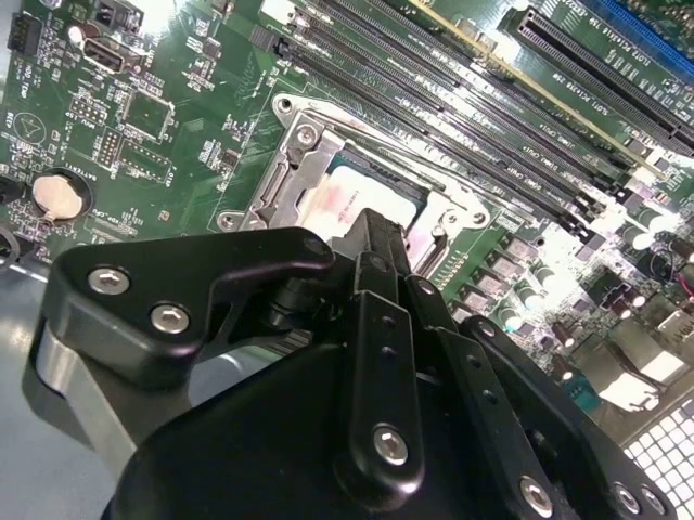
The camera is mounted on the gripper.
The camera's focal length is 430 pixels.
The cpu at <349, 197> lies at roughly 17.7 cm from the camera.
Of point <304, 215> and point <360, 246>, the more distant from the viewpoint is point <304, 215>.
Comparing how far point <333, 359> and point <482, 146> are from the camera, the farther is point <482, 146>.
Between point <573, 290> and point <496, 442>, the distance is 16.2 cm.
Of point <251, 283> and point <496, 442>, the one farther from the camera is point <251, 283>.
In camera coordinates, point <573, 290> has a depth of 20.9 cm.
